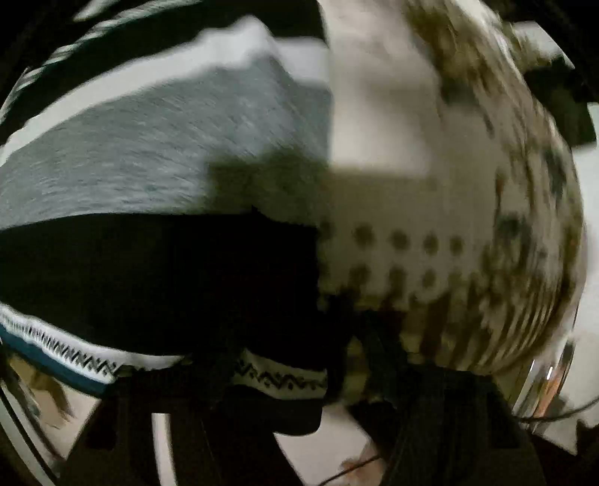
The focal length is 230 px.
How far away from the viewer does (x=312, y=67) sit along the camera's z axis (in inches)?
3.91

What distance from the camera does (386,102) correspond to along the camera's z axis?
0.354 feet

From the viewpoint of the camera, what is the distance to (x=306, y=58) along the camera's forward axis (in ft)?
0.321

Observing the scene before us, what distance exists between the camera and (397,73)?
107mm

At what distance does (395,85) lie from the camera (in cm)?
10.8

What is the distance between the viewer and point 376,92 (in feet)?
0.349

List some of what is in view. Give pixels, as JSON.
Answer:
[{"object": "small knitted garment", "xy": [157, 157]}, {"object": "pale floor", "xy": [322, 449]}]

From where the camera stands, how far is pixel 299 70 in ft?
0.324

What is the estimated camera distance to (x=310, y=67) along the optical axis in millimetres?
99
